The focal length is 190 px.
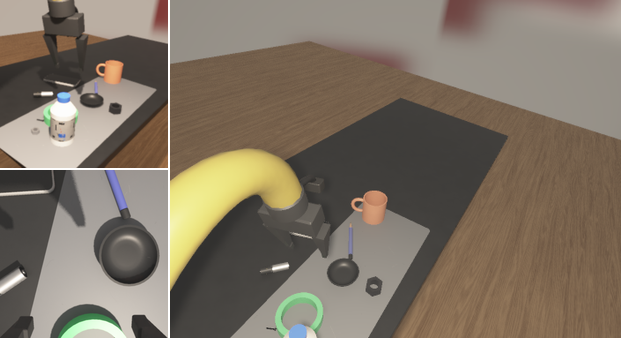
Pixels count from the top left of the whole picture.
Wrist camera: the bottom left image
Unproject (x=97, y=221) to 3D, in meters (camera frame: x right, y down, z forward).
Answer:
(0.018, -0.046, 0.262)

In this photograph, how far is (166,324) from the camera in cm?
27.1

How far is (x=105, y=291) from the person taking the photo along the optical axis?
0.265 m

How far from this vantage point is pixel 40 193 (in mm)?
254

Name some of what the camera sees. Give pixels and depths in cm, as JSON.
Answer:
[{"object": "battery", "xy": [1, 286], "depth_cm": 23.8}, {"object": "marker", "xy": [118, 194], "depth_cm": 25.2}, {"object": "bowl", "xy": [129, 255], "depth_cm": 26.2}]

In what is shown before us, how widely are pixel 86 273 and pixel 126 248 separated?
65 millimetres

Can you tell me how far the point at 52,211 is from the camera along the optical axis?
0.258 meters

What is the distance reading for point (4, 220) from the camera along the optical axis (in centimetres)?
25.5

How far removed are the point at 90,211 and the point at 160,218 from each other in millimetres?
101

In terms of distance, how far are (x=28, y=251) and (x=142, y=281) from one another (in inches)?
6.24

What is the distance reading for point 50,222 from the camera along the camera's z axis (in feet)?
0.848

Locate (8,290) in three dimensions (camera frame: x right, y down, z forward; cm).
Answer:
(-10.2, 5.0, 25.6)

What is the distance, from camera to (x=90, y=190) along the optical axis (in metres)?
0.261

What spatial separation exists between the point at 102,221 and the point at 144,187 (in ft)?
0.253

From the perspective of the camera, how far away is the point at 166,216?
0.269 metres
